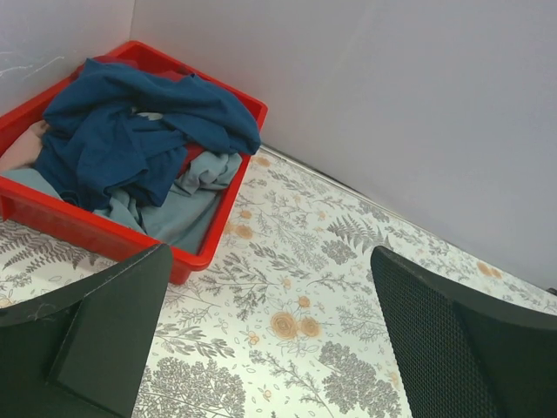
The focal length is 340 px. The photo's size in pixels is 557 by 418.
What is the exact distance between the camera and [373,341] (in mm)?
511

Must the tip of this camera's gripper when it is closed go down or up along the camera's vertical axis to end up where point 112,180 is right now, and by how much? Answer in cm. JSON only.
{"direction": "up", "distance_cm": 5.3}

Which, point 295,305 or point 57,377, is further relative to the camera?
point 295,305

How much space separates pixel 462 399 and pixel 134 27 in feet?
2.47

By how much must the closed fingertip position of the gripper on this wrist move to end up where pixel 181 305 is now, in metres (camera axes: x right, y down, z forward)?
(-0.110, 0.097, 0.273)

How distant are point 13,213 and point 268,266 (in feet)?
1.09

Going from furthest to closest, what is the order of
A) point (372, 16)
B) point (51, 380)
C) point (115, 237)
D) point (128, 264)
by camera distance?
1. point (372, 16)
2. point (115, 237)
3. point (128, 264)
4. point (51, 380)

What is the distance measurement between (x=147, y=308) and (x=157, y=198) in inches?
12.26

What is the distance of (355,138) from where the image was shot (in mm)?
724

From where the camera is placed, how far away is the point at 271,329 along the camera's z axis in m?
0.45

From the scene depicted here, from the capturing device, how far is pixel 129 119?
43.1 cm

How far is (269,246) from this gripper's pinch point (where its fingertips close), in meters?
0.40

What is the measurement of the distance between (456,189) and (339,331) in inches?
18.11

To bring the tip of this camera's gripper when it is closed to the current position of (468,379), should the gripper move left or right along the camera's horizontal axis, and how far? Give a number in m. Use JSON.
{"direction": "right", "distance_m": 0.045}

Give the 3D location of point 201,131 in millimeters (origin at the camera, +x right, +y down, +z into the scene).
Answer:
(-95, -110, 463)

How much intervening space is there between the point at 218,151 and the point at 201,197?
0.07 m

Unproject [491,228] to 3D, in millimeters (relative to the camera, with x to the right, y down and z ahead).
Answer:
(520, 39, 801)

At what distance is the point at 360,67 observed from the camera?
2.072 ft

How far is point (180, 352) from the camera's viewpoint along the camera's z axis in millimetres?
385

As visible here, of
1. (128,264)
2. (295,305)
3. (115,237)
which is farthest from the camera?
(295,305)

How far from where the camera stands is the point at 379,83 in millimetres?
644

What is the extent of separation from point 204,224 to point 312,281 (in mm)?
194

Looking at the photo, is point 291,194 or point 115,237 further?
point 291,194

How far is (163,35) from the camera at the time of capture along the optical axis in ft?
2.12

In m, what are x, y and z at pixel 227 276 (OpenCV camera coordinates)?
(-0.062, 0.090, 0.478)

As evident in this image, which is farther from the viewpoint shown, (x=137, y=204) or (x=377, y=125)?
(x=377, y=125)

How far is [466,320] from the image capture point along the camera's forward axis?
0.250 feet
